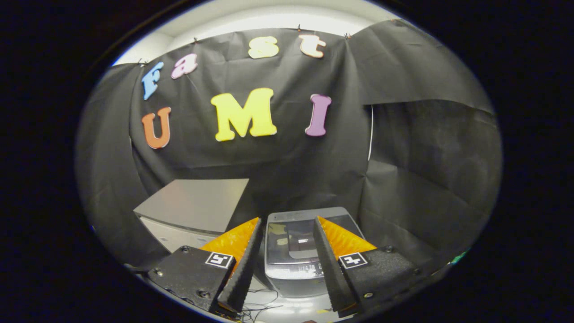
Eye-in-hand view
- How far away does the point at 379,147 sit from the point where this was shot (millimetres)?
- Close to 767 mm.
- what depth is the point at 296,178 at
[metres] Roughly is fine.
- Estimated at 0.90 m.
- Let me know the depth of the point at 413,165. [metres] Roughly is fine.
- About 0.52 m.
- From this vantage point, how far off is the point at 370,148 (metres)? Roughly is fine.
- 0.84 m from the camera.
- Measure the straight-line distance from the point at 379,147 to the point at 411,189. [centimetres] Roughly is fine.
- Just about 36 cm.
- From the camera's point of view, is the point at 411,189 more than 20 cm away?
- yes
